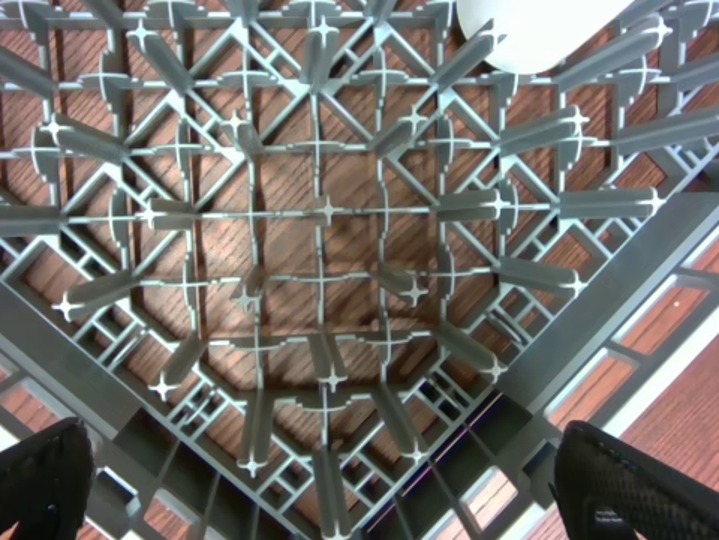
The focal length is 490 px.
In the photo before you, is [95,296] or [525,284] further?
[525,284]

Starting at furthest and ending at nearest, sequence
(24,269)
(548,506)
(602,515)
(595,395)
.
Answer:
(595,395)
(24,269)
(548,506)
(602,515)

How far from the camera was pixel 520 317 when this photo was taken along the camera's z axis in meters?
0.308

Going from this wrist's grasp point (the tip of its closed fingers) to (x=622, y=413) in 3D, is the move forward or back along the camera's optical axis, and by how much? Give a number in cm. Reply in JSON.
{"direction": "forward", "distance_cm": 13.3}

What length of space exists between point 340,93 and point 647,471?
0.255 metres

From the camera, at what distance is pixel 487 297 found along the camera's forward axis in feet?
1.012

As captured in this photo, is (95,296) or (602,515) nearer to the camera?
(602,515)

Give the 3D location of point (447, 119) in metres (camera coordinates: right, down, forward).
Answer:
(0.050, -0.087, 0.286)

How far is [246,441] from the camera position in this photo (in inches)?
9.28

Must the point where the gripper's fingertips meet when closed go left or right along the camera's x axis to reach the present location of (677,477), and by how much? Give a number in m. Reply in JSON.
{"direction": "right", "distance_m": 0.053}

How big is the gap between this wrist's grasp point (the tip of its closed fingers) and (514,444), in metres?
0.195

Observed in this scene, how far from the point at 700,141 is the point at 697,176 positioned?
0.95 inches

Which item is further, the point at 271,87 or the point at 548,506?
the point at 271,87

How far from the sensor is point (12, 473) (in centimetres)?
6.8

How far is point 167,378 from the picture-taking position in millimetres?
215

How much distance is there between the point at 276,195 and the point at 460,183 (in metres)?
0.111

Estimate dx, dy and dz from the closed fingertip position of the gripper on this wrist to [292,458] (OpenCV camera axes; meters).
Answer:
(-0.033, 0.079, 0.198)

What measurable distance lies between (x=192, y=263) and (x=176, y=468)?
11.5cm

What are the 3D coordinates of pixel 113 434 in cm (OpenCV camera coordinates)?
(-12.6, 8.4, 23.8)

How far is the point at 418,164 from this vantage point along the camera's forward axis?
296mm

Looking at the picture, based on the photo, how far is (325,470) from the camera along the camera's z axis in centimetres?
27.3

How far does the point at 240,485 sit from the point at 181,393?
0.066m

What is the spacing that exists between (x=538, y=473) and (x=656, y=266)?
13.0cm

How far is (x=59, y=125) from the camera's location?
0.186m

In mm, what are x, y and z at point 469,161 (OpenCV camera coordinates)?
(65, -65, 298)

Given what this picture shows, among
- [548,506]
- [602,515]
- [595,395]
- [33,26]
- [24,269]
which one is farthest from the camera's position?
[595,395]

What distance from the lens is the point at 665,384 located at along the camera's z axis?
0.228m
